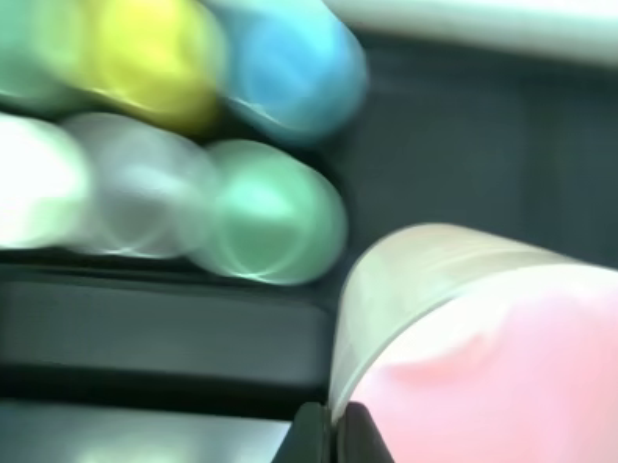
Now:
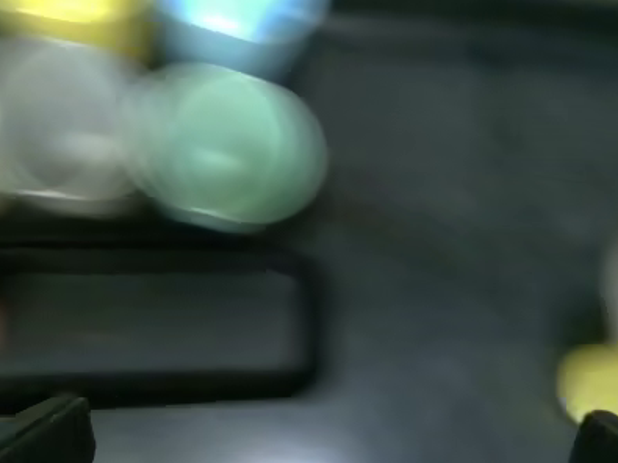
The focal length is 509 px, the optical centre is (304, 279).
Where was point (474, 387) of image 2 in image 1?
hidden
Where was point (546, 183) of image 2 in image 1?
[581, 235]
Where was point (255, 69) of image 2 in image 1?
[297, 133]
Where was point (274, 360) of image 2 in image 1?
[294, 378]
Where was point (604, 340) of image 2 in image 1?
out of view
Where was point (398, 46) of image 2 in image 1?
[449, 88]
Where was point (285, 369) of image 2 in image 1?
[302, 387]
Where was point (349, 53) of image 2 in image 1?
[399, 95]
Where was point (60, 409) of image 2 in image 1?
on the gripper
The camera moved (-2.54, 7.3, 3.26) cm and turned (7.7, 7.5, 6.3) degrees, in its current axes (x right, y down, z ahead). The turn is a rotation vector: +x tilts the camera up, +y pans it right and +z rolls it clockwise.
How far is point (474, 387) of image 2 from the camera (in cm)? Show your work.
In image 1: hidden, so can't triangulate
Estimated depth ≈ 35.2 cm
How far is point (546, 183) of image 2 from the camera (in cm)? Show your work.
In image 1: (581, 235)
Lens distortion: small
Corrected for the turn = (581, 235) rotated by (-7.7, -7.5, -6.3) degrees = (496, 279)
Disparity in y = 279 - 183 = 96 px
Pixels from centre = 279 - 279 = 0 px
Depth = (focal length · move down - pixels from centre · move ahead) / disparity = (509 · 7.3 - 0 · 3.26) / 96 = (3715.7 - 0) / 96 = 3715.7 / 96 = 38.7 cm
